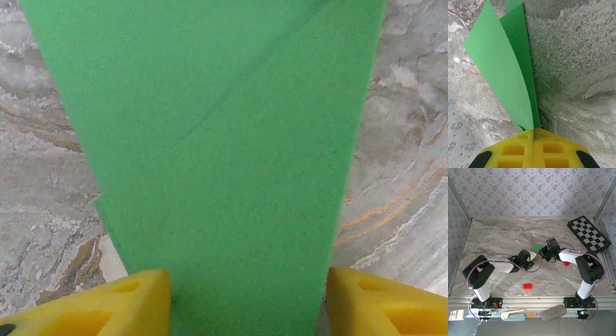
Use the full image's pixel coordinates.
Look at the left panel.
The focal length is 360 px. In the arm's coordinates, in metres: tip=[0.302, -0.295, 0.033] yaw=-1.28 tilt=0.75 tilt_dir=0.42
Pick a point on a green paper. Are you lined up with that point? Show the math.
Green paper: at (218, 162)
Going straight down, the gripper lands at: (246, 289)
Offset right in the picture ≈ -0.005 m
Offset up in the picture ≈ 0.032 m
Picture right, in the arm's axes = (cos(yaw), sin(yaw)) = (cos(-1.28), sin(-1.28)) = (0.287, -0.958)
Picture up, in the arm's axes = (-sin(yaw), cos(yaw)) = (0.958, 0.287)
Move = offset right × picture right + offset up × picture up = -0.005 × (0.287, -0.958) + 0.032 × (0.958, 0.287) = (0.029, 0.014) m
Goal = tip + move = (0.302, -0.295) + (0.029, 0.014) = (0.331, -0.281) m
Length of the move = √(0.029² + 0.014²) = 0.032 m
Lined up (within 0.02 m)? 0.032 ≥ 0.02, so no
